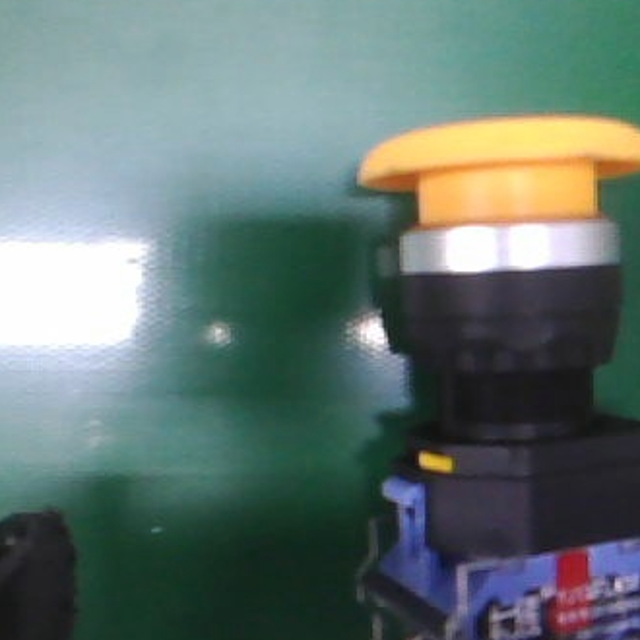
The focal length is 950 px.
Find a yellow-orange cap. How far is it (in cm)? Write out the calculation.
Pixel: (536, 167)
Opposite edges: (505, 119), (511, 220)
Span in pixels = sqrt((511 - 505)^2 + (220 - 119)^2) = 101 px
Physical span ≈ 1.2 cm
Distance from the camera = focal length * physical span / span in pixels = 950 * 1.2 / 101 = 11.3 cm
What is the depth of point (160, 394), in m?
0.142
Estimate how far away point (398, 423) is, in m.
0.145
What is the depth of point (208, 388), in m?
0.142
